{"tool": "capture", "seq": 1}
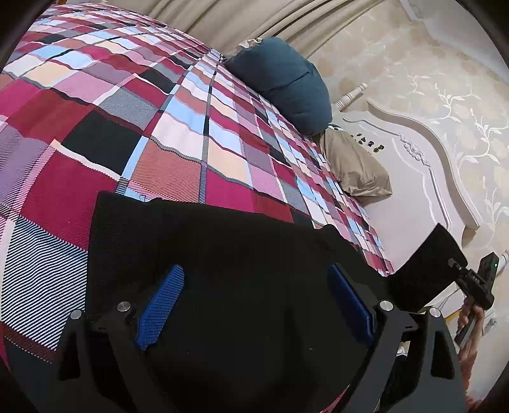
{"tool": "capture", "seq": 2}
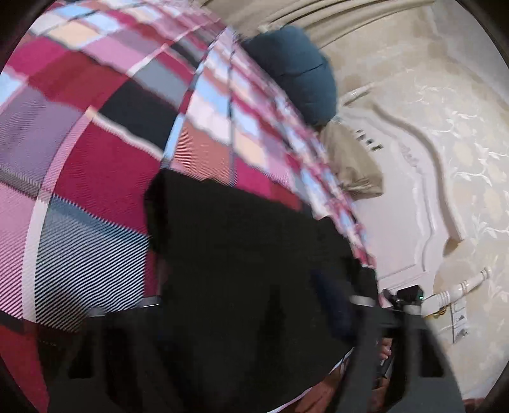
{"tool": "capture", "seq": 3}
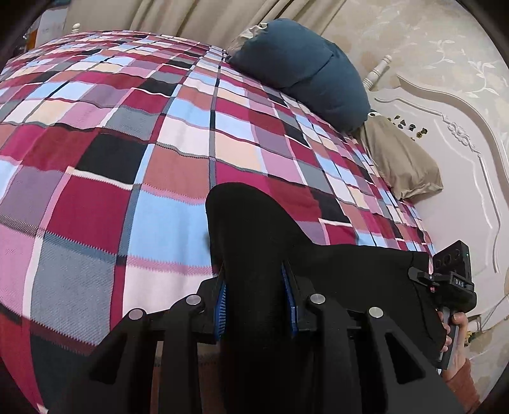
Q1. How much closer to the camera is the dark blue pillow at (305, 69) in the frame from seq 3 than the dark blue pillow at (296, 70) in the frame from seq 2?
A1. 0.152 meters

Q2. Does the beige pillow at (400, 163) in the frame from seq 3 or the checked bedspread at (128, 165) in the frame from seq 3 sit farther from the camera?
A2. the beige pillow

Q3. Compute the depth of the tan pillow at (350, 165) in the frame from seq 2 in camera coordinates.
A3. 0.794 meters

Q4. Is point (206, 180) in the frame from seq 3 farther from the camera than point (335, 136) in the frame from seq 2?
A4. nope

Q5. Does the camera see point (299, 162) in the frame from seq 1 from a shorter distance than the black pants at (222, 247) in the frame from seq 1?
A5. nope

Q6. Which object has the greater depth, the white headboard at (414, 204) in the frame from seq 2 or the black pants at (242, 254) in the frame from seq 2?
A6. the white headboard

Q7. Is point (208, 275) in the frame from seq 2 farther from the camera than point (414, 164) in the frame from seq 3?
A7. nope

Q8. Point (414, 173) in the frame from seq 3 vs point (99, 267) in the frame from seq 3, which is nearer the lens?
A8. point (99, 267) in the frame from seq 3

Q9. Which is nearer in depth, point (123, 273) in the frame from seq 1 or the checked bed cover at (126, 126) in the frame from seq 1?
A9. point (123, 273) in the frame from seq 1

